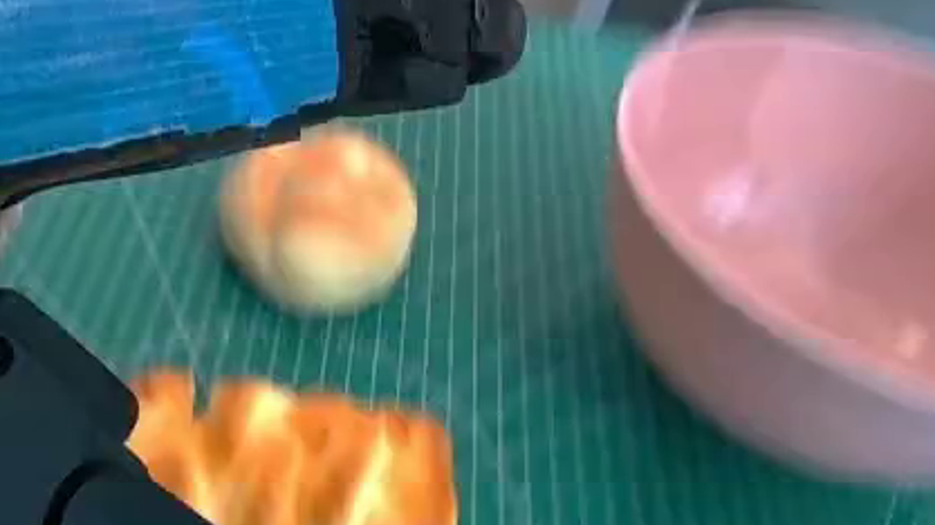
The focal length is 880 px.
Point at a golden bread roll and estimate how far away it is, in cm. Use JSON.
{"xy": [317, 209], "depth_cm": 32.7}
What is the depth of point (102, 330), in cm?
33.5
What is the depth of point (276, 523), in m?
0.248
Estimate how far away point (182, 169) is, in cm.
40.2
